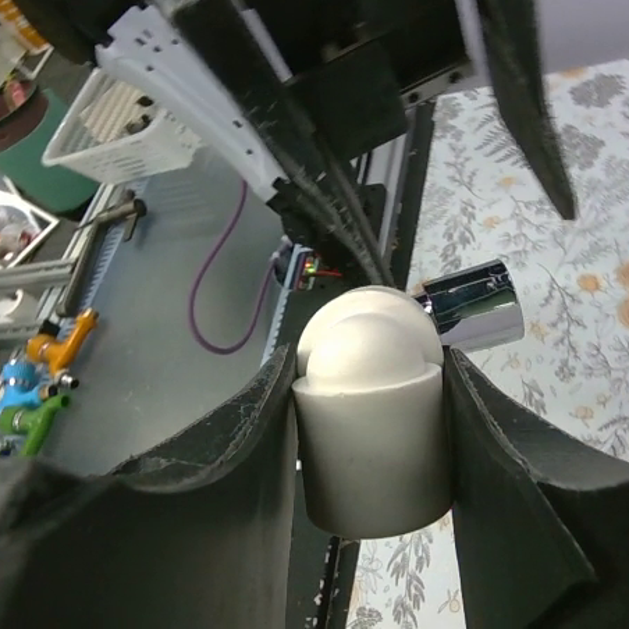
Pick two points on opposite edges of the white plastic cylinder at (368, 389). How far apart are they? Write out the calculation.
Real size ≈ 5.6 cm
Opposite edges: (361, 288), (379, 536)
Size in the image = √((379 - 361)² + (536 - 288)²) = 249 px
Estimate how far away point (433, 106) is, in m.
0.746
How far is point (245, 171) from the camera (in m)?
0.522
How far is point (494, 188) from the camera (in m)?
0.625
